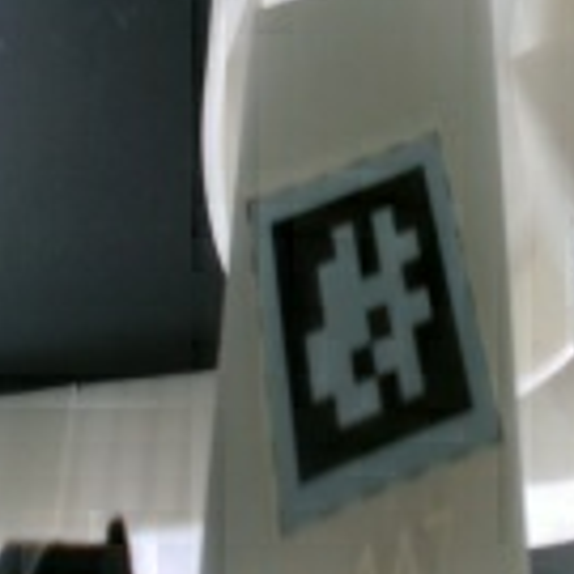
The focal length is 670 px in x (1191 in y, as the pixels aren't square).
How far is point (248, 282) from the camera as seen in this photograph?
8.3cm

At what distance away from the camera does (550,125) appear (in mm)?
116

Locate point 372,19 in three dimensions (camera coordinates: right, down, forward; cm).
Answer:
(1.2, -2.1, 9.3)

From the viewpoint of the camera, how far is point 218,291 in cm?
19.5

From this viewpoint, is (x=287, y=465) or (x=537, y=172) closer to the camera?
(x=287, y=465)

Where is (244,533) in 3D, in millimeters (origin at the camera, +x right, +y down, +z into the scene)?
(-4, 15, 74)

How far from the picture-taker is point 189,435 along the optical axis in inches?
7.84

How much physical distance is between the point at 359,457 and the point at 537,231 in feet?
0.371

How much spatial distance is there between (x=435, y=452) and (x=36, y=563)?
0.046 meters

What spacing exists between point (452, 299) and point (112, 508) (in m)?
0.137

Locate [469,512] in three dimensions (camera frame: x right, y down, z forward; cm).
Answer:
(1.9, 1.4, 7.1)

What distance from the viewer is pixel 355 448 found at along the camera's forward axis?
7.5 centimetres

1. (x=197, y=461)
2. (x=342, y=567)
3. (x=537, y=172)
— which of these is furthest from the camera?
(x=197, y=461)

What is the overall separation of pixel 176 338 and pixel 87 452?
30 mm

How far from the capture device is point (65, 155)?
0.174 meters

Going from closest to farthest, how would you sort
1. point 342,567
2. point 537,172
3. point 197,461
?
point 342,567, point 537,172, point 197,461

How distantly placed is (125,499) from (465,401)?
0.452 ft

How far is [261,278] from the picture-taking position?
0.273ft

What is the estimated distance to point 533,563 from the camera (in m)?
0.264

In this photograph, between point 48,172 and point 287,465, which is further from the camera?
point 48,172

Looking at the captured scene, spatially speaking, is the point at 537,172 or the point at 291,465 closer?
the point at 291,465

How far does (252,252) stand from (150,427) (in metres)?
0.124

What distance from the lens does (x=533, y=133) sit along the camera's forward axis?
0.122m
